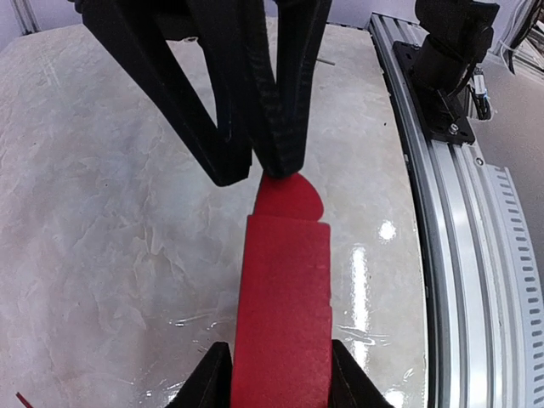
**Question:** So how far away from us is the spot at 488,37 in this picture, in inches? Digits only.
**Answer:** 8.5

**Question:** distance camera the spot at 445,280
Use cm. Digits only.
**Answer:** 21.6

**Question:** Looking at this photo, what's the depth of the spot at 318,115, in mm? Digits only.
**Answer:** 294

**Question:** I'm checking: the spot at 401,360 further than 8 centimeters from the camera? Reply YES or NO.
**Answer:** YES

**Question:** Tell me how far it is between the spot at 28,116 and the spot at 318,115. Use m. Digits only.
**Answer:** 0.354

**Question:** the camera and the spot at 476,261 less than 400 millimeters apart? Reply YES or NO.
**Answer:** YES

